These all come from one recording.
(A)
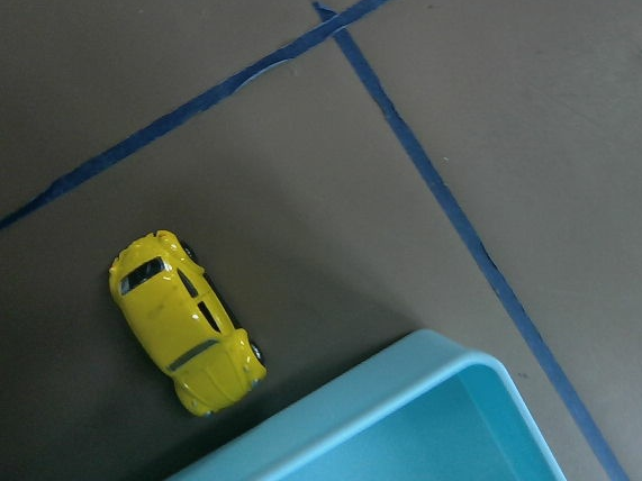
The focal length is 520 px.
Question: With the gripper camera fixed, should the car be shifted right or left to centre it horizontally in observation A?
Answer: Right

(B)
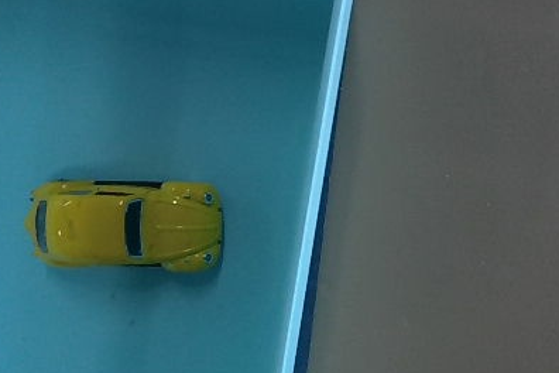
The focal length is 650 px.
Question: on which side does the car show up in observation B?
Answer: Left

